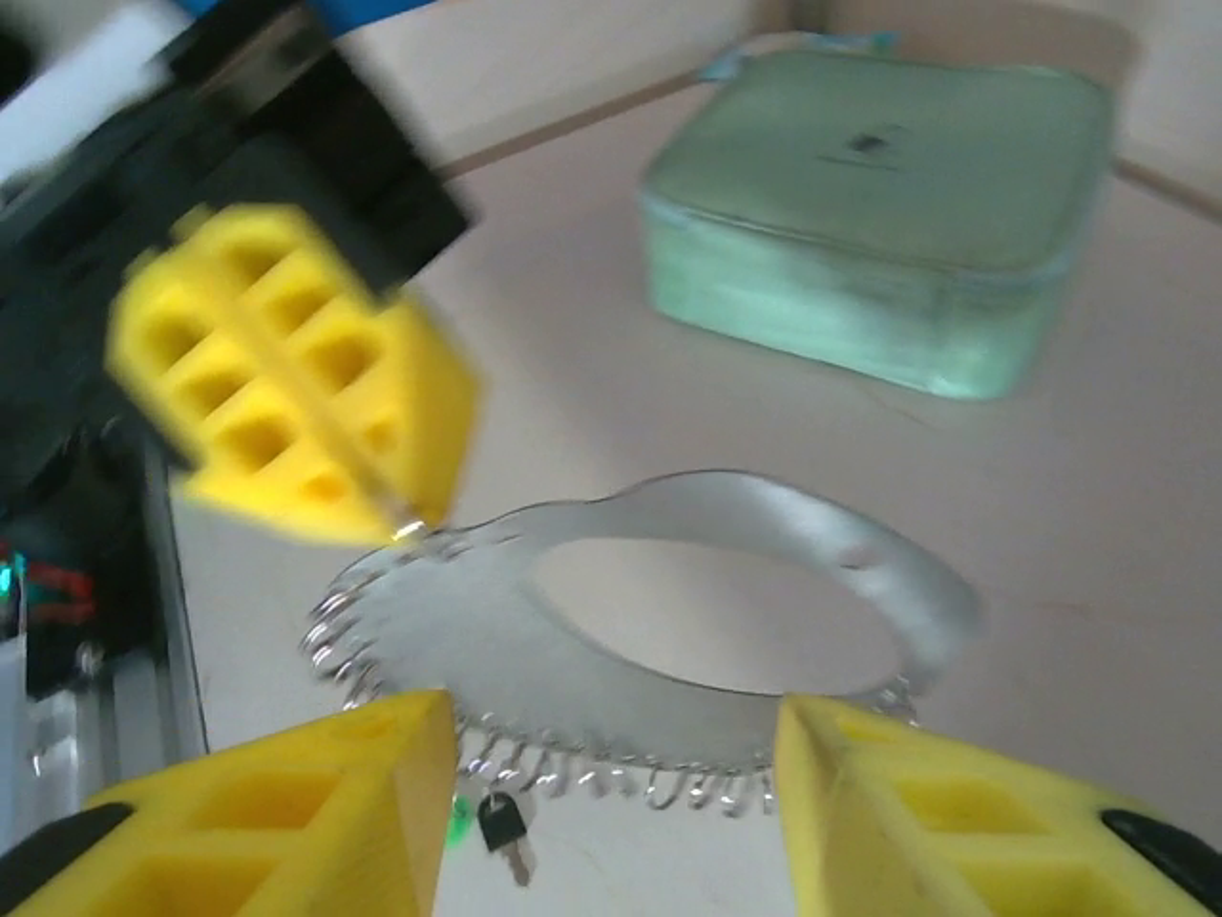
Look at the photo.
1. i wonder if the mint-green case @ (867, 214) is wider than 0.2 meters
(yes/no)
Yes.
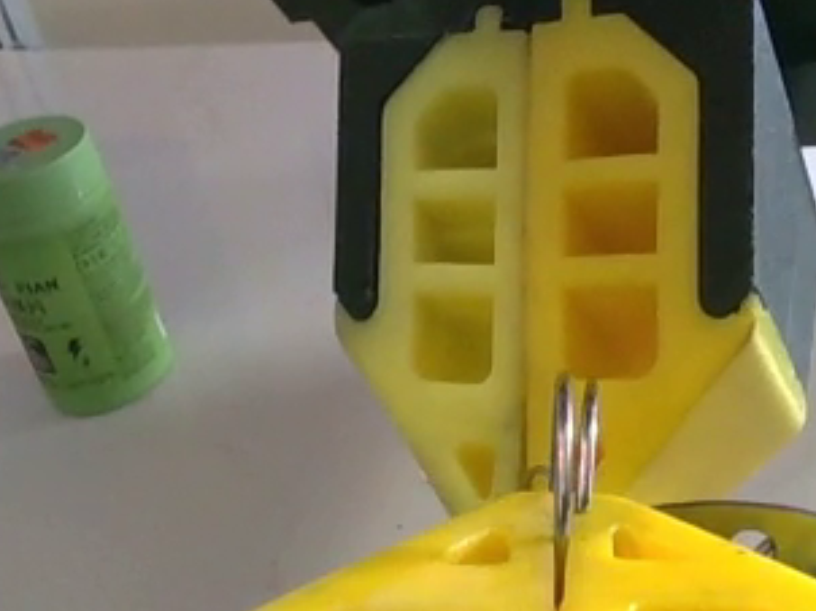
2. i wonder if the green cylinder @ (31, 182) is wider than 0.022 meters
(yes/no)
Yes.
